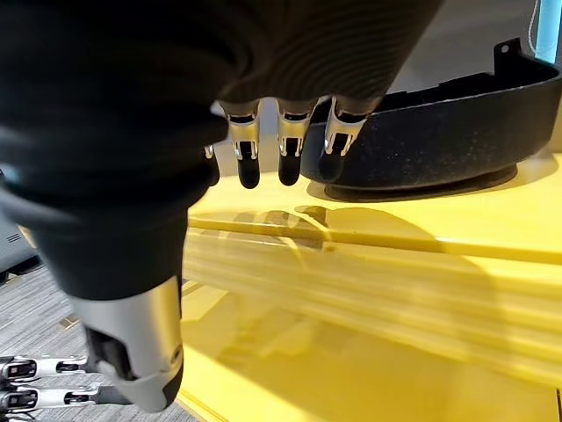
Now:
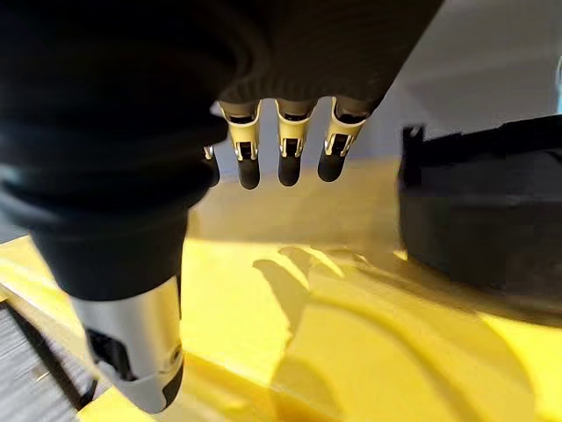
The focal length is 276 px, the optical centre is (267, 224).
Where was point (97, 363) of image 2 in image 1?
on the gripper
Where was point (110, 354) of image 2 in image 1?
on the gripper
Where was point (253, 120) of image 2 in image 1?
on the gripper
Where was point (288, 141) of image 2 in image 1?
on the gripper
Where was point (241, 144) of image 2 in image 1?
on the gripper
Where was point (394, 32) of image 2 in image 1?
on the gripper
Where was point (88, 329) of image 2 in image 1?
on the gripper
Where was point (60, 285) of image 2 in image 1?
on the gripper
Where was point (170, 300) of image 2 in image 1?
on the gripper
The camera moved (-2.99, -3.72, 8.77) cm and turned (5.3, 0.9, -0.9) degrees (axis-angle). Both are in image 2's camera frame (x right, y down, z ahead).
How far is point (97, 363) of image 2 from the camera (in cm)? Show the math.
Same point in image 1: it moves with the camera, so can't triangulate
Estimated depth: about 7.3 cm
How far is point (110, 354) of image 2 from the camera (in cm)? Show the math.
Same point in image 1: it moves with the camera, so can't triangulate
Estimated depth: about 7.0 cm
